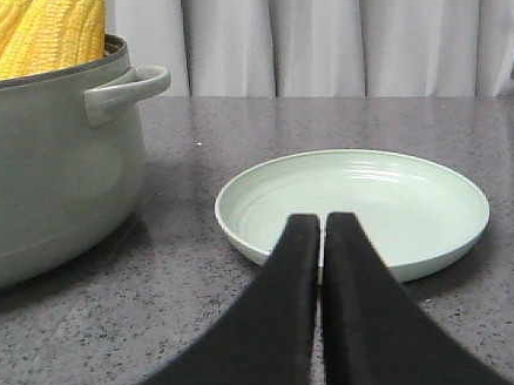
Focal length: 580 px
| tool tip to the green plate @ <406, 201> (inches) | 13.8 |
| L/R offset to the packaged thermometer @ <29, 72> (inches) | Not in the image. |
